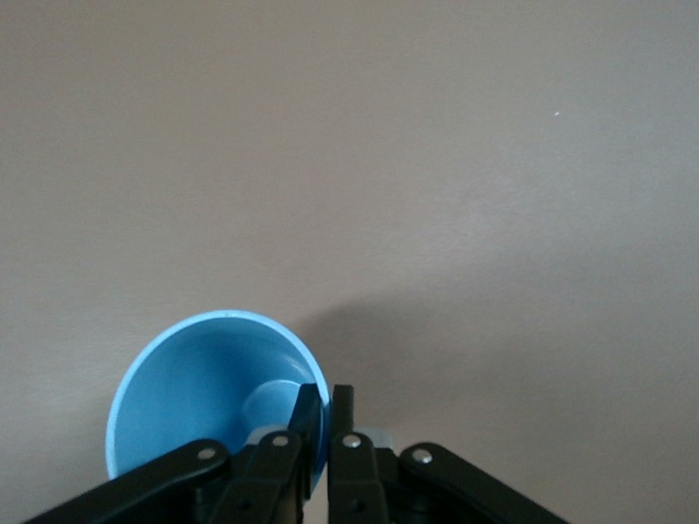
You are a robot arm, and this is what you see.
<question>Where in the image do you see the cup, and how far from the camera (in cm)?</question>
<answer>(202,382), 17.7cm</answer>
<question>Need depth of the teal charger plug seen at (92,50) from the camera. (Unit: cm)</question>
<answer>Teal charger plug not found</answer>
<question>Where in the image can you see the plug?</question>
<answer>No plug visible</answer>
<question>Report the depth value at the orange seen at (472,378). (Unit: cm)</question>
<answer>Not in the image</answer>
